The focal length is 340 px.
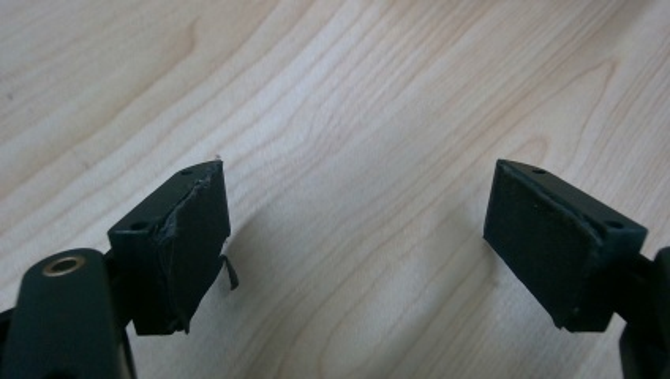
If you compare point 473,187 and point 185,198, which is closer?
point 185,198

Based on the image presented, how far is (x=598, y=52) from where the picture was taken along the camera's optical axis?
131 millimetres

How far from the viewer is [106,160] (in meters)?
0.114

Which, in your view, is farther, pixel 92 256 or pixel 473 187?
pixel 473 187

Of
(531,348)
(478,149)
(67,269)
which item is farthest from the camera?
(478,149)

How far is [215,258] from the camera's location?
0.277ft

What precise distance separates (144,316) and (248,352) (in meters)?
0.036

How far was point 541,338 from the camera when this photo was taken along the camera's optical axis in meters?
0.092

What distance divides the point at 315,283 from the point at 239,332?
2.4cm

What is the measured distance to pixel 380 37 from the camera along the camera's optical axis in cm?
13.5

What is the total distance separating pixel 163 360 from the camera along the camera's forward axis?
0.091 m

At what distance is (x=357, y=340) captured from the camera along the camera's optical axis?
9.2cm

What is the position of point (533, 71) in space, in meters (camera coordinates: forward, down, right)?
(0.128, -0.044, 0.074)

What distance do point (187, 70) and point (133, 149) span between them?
0.120 feet

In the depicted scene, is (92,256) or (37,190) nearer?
(92,256)

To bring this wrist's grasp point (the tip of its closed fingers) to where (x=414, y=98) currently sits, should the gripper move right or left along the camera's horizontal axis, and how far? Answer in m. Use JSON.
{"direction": "right", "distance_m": 0.019}

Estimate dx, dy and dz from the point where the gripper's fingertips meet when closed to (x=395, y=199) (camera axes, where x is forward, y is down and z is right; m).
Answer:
(-0.003, 0.001, 0.009)

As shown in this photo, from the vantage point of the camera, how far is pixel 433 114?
0.121m

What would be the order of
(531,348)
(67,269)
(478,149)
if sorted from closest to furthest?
(67,269) → (531,348) → (478,149)

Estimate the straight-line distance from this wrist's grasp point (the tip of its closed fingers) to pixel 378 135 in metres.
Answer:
0.022

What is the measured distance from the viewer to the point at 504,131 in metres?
0.118

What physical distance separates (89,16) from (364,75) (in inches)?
4.62

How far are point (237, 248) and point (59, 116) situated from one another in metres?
0.085

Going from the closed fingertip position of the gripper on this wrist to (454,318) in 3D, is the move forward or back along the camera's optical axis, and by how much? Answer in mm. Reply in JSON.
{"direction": "back", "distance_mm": 17}

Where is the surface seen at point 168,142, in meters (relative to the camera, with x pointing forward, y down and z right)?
(0.117, -0.016, -0.057)

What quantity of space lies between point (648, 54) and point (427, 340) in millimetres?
138

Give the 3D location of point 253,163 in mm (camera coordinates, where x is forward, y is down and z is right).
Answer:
(113, -9, -27)
